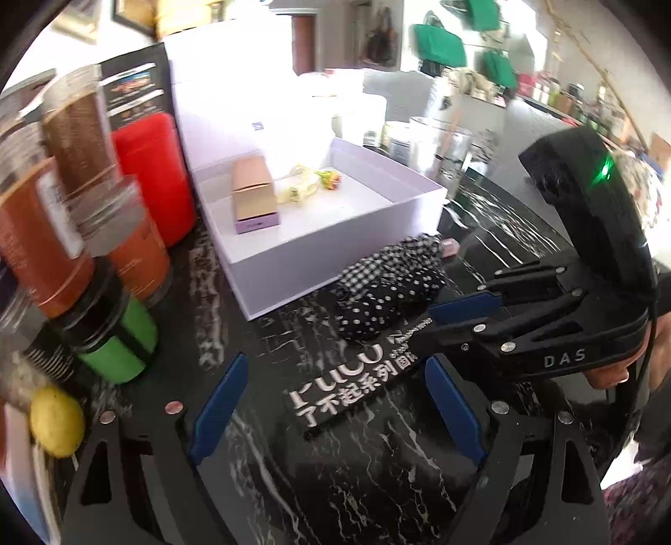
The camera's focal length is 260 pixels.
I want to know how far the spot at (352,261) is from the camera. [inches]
8.8
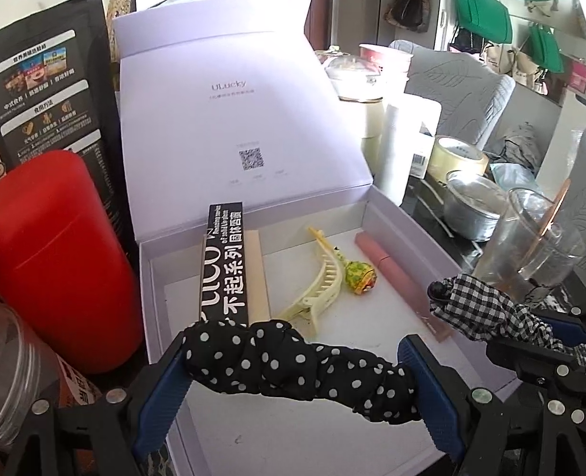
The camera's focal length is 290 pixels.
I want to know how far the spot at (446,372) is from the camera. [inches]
3.1
